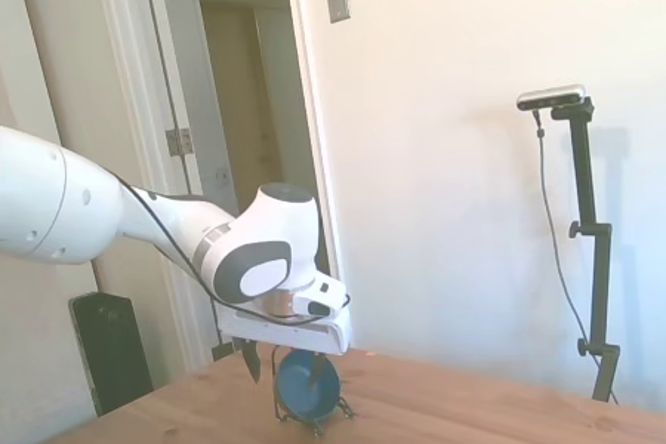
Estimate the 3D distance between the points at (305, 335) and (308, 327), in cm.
1.3
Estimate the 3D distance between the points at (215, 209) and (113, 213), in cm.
22.2
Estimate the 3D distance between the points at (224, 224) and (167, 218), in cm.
7.4
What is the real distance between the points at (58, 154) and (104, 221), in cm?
6.8
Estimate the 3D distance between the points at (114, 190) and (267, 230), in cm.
20.6
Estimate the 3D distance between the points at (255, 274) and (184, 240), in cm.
10.5
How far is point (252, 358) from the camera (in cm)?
91.3
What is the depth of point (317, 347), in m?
0.867
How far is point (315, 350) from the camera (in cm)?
87.2
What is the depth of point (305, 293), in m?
0.808
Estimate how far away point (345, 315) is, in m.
0.846
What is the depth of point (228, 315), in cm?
86.6
